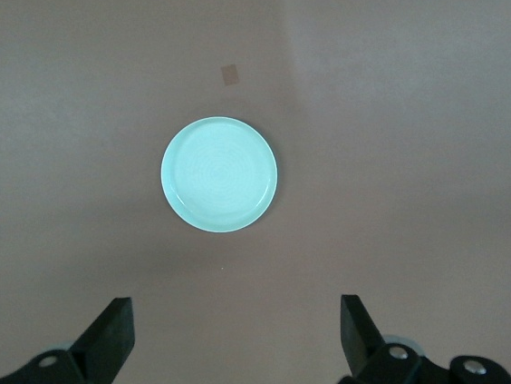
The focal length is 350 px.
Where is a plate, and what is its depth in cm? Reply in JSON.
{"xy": [218, 163], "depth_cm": 56.9}
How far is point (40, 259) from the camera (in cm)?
59.4
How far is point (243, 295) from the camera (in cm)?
59.6
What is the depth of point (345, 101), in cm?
55.4
